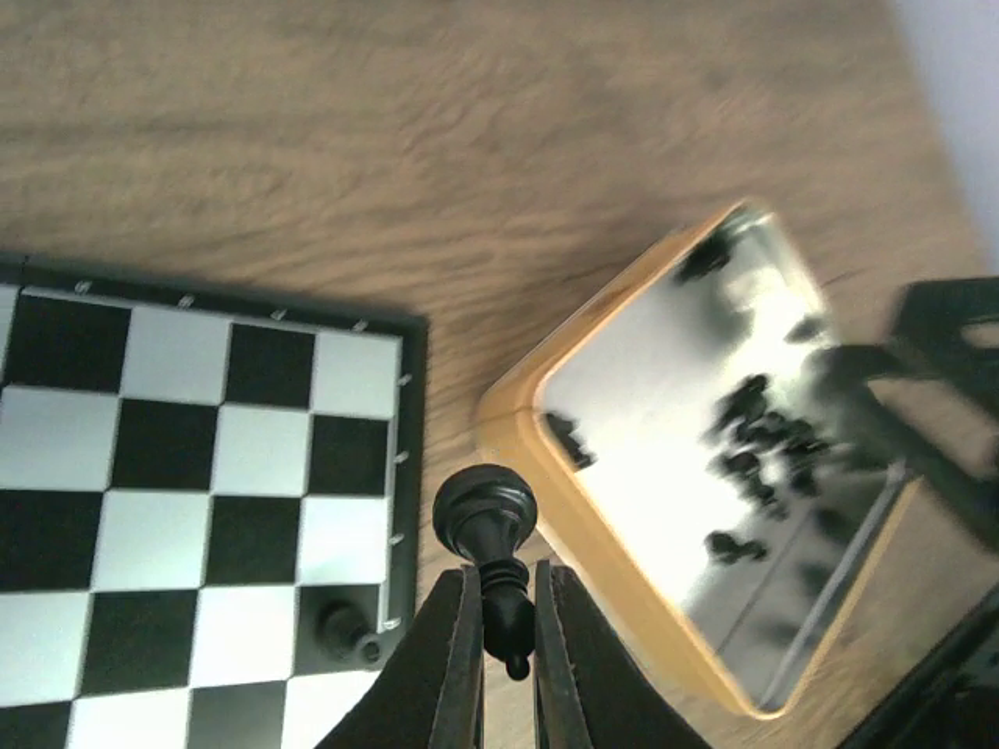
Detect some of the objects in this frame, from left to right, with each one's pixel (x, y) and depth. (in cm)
black and white chessboard: [209, 498]; 21.2 cm
wooden box: [609, 420]; 30.9 cm

